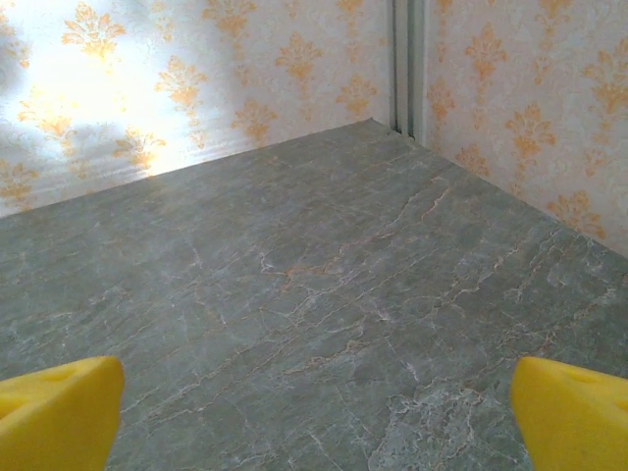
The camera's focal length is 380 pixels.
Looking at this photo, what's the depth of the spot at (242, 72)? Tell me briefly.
45.6 cm from the camera.
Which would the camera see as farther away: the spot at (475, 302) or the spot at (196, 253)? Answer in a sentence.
The spot at (196, 253) is further.
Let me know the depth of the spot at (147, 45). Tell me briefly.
Approximately 41.0 cm.
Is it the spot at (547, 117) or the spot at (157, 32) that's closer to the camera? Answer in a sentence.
The spot at (547, 117) is closer to the camera.
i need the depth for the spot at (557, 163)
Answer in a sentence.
I'd estimate 34.4 cm.
